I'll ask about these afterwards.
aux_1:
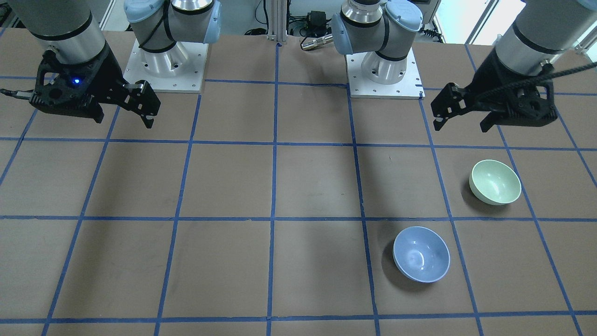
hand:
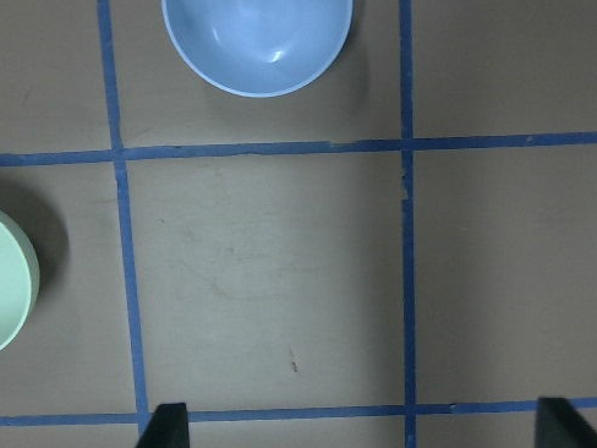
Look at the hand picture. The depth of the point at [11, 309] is 487 millimetres.
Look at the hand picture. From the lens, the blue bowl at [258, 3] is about 442 millimetres away.
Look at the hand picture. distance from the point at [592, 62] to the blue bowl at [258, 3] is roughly 276 millimetres
